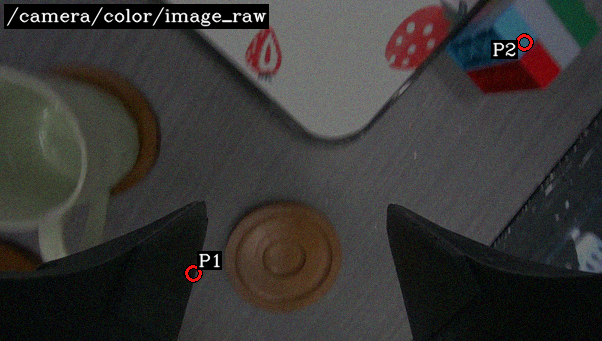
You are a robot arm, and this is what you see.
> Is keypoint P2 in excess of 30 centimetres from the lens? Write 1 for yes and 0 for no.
0
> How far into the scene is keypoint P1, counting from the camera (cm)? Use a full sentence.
The range from the camera to keypoint P1 is 13.2 centimetres.
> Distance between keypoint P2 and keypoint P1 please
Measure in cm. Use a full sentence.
The vector from keypoint P2 to keypoint P1 has a length of 26.3 centimetres.
